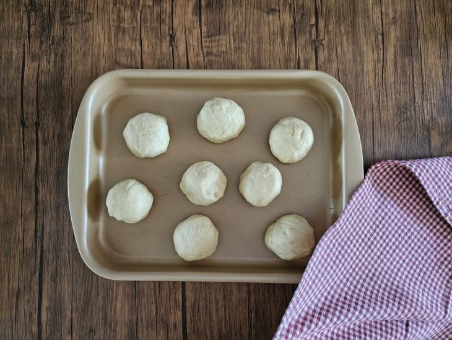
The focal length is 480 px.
depth from camera for the baking tray near column 233, row 156
Give it in inches. Answer in JSON. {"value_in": 25.9}
What's the length of the vector from the raw dough ball near column 220, row 120 to the baking tray near column 233, row 156, in inches? Answer in JSON. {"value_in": 2.3}
depth of the raw dough ball near column 220, row 120
Give it in inches. Answer in JSON. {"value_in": 24.6}
Do you know how wide the baking tray near column 233, row 156 is, in inches? Answer in JSON. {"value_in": 15.8}
Not the length, the width: how wide is the raw dough ball near column 220, row 120, in inches? Answer in JSON. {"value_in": 2.5}
